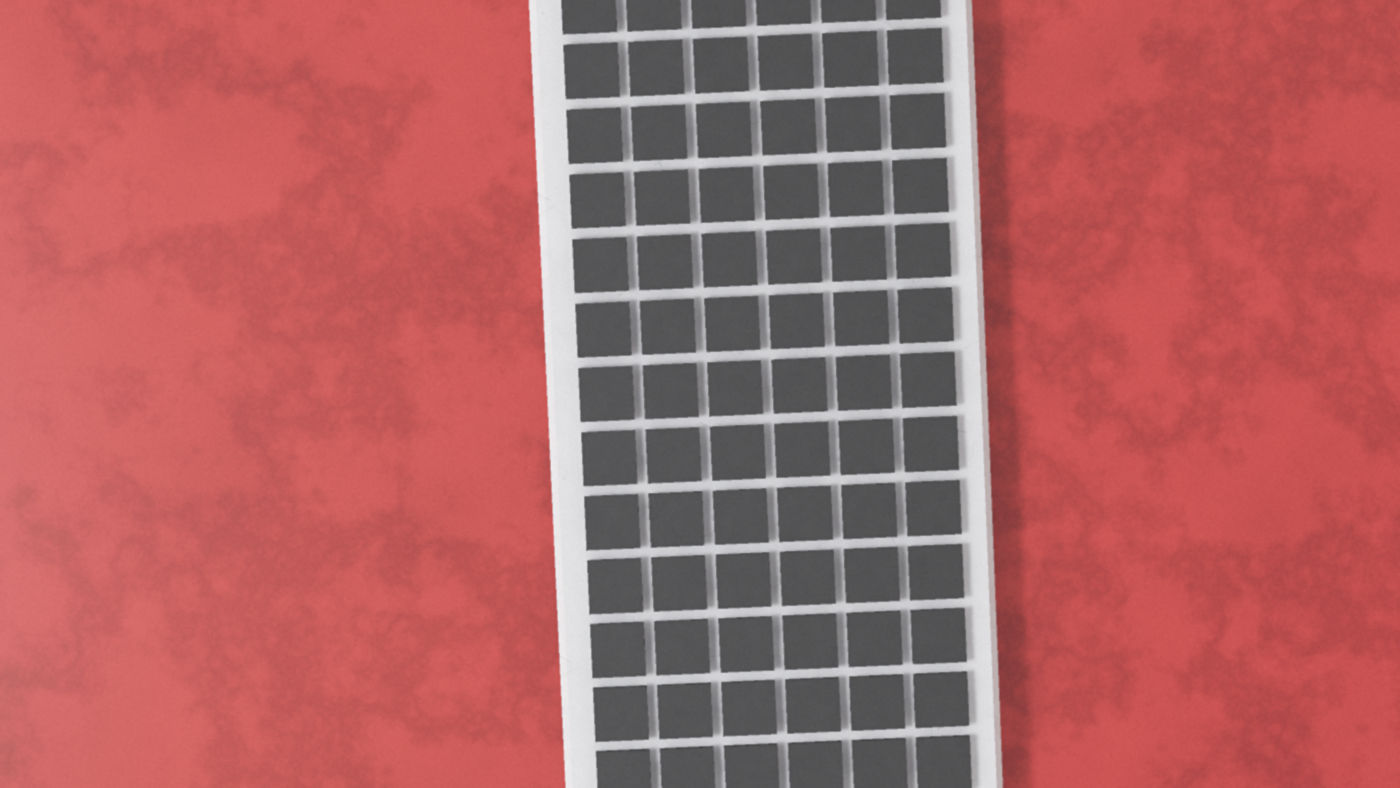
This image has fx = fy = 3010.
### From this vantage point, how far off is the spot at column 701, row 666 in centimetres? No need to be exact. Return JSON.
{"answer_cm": 89}

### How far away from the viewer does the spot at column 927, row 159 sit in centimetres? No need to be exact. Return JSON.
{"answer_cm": 88}

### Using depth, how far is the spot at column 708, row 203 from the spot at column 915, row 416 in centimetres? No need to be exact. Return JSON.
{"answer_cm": 9}

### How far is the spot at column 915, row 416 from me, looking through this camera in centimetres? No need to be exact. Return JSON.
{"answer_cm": 89}

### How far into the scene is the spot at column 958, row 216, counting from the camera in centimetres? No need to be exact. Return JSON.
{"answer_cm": 89}

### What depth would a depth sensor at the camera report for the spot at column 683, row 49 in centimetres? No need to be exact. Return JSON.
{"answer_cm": 89}

